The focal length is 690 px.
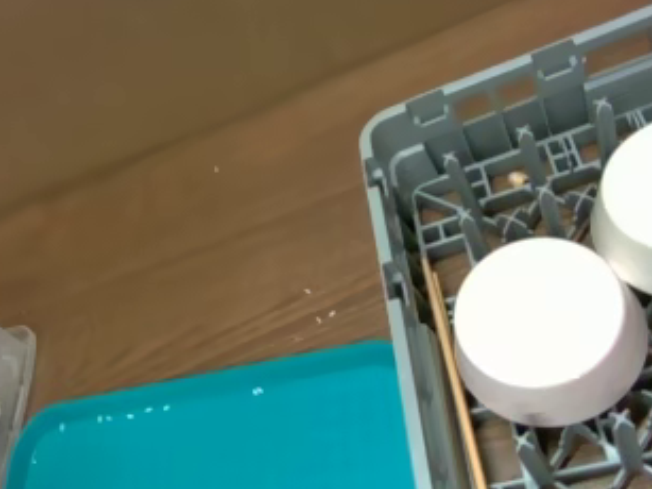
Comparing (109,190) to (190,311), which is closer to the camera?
(190,311)

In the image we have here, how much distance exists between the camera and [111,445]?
23.86 inches

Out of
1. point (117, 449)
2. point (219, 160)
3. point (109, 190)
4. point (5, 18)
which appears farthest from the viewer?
point (109, 190)

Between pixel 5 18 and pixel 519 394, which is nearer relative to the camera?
pixel 519 394

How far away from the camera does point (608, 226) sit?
428 millimetres

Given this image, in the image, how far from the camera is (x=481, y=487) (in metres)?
0.436

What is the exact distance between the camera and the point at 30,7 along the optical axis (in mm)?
648

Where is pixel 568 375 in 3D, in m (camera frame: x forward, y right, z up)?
(0.382, 0.134, -0.073)

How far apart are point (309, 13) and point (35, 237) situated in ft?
1.391

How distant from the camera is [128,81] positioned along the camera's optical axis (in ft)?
2.377

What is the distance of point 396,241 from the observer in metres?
0.495

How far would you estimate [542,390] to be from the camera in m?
0.387

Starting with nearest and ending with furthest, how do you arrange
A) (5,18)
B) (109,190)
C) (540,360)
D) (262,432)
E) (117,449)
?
(540,360), (262,432), (117,449), (5,18), (109,190)

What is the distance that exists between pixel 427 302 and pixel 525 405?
0.472ft

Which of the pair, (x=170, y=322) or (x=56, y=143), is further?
(x=56, y=143)

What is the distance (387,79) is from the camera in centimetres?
70.3

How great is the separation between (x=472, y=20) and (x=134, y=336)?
454 mm

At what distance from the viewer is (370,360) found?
537 millimetres

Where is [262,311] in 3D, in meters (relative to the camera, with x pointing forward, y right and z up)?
(0.617, -0.058, -0.060)

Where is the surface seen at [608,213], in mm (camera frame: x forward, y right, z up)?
(425, 171, 18)

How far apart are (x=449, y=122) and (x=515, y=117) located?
51mm

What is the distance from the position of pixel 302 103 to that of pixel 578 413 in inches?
17.85

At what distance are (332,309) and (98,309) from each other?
0.274 meters
